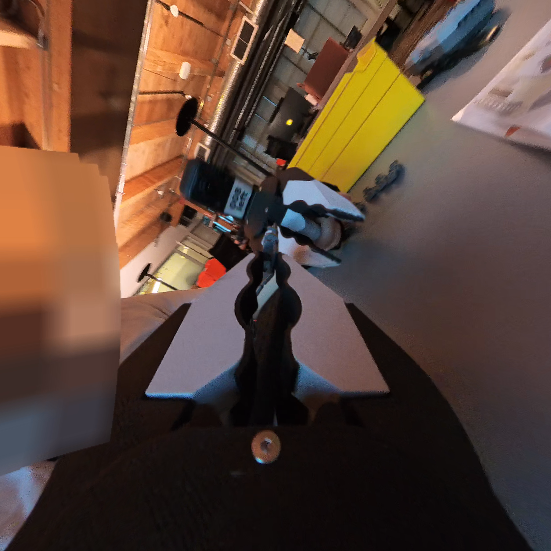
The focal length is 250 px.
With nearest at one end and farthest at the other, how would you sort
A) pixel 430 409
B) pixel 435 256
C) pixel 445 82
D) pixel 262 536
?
pixel 262 536
pixel 430 409
pixel 435 256
pixel 445 82

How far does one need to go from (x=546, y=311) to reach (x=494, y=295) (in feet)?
0.07

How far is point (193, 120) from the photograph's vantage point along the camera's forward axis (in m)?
2.59

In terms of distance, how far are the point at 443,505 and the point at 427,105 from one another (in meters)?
0.41

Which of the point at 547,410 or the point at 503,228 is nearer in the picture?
the point at 547,410

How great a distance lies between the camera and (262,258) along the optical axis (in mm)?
131

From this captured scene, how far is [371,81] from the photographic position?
0.32 meters

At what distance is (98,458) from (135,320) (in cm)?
41.2

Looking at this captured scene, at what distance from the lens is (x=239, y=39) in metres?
4.69

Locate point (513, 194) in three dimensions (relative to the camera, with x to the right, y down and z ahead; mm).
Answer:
(136, -47, 144)

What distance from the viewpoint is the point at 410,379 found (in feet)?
0.22

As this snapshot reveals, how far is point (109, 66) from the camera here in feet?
8.60

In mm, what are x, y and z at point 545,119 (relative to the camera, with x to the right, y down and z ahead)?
(134, -78, 126)

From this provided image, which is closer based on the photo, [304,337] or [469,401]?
[304,337]

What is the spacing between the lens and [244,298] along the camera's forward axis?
10.0cm

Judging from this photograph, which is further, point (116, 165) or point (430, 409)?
point (116, 165)

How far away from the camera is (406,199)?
24.5 cm

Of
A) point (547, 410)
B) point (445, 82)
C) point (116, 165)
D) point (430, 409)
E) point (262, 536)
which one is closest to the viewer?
point (262, 536)

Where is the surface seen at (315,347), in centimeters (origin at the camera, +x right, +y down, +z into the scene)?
(1.2, 2.2, 7.7)

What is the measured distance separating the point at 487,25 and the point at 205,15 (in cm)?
627.1

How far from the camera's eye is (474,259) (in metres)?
0.14

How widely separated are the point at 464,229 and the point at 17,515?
45.0 cm

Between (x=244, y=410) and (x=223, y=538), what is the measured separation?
0.812 feet
